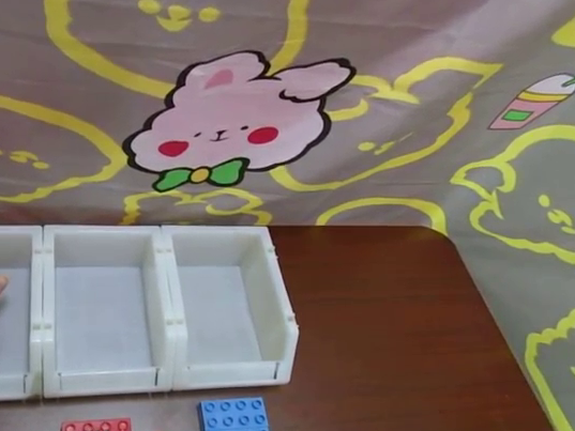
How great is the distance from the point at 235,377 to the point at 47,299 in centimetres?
20.3

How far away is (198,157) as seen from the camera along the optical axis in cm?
51.0

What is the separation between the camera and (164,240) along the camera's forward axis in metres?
0.515

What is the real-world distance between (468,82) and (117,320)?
0.408 m

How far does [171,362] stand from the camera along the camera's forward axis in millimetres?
452

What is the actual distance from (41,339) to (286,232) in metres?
0.395

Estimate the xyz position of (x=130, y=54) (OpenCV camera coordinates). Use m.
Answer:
(-0.114, -0.130, 0.372)

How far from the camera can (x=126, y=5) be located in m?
0.338

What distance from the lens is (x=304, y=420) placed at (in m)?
0.525

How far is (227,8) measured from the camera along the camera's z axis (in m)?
0.370

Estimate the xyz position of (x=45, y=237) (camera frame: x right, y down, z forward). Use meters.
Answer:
(-0.235, 0.021, 0.468)

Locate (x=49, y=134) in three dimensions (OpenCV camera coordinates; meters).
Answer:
(-0.209, -0.082, 0.430)

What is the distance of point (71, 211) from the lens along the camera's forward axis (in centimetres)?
55.6

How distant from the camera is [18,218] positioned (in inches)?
21.29

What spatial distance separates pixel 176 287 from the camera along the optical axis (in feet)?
1.580
